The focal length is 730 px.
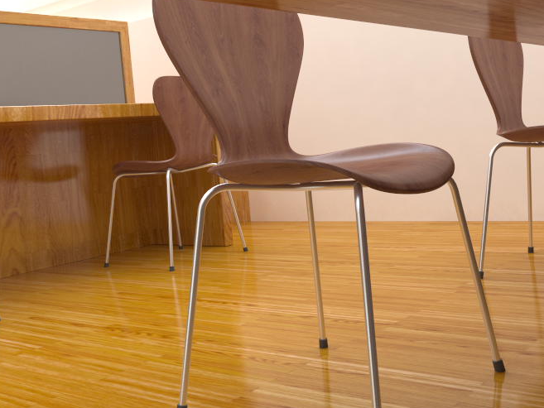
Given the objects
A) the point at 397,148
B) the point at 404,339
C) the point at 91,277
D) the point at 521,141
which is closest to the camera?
the point at 397,148

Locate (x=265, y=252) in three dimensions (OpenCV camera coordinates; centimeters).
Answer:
(-3, 19, 281)

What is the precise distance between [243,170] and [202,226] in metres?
0.15

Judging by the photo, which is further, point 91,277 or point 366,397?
point 91,277

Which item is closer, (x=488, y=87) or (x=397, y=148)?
(x=397, y=148)

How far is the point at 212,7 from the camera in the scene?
1243 mm

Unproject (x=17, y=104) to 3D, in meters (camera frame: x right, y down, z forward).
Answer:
(-1.00, -0.39, 2.85)

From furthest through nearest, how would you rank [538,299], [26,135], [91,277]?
[26,135], [91,277], [538,299]

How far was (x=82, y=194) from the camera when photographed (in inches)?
120

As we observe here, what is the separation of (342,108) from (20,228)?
5.24ft

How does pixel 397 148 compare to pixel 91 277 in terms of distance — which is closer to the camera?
pixel 397 148

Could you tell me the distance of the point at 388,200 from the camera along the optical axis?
345 cm

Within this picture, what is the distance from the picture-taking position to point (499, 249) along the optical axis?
2452 millimetres

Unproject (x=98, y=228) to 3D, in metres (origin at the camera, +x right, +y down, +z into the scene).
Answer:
(-0.74, 0.11, 3.11)

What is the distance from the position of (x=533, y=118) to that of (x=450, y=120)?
35cm

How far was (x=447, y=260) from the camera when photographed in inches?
92.1

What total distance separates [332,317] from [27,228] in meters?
1.56

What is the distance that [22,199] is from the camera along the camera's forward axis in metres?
2.82

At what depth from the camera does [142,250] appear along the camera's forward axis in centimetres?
318

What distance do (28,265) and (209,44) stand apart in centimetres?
189

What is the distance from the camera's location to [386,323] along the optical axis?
165 centimetres

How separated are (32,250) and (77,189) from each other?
0.32 m

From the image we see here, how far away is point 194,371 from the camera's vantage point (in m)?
1.41
